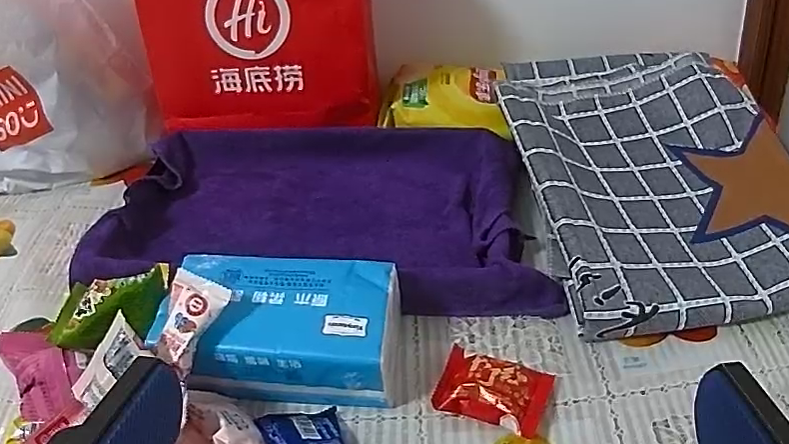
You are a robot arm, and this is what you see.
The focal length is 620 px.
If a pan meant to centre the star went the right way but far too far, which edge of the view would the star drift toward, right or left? left
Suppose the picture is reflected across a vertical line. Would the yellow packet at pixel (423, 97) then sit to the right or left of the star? right
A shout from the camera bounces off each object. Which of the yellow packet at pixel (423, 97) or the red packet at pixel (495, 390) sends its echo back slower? the yellow packet
